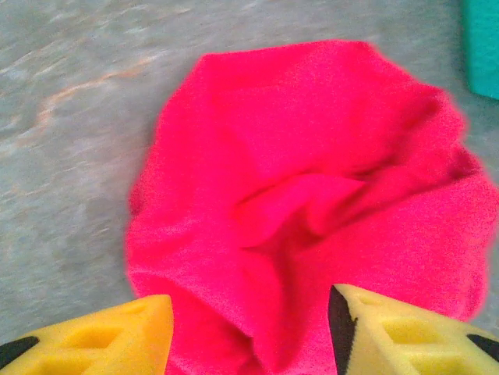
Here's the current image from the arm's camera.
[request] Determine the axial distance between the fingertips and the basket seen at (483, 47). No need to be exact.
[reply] 34 centimetres
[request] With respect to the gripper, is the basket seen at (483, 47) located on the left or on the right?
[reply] right
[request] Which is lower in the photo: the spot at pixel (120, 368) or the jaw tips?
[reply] the spot at pixel (120, 368)
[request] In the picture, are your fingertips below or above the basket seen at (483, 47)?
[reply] below
